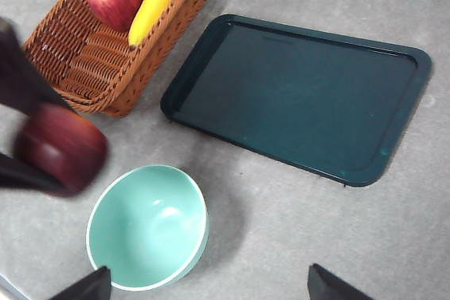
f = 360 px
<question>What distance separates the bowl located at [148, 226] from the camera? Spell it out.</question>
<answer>Thirty-eight centimetres.</answer>
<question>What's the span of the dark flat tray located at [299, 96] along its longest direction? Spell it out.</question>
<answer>Twenty-seven centimetres.</answer>
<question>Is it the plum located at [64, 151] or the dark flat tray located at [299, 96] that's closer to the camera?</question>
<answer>The plum.</answer>
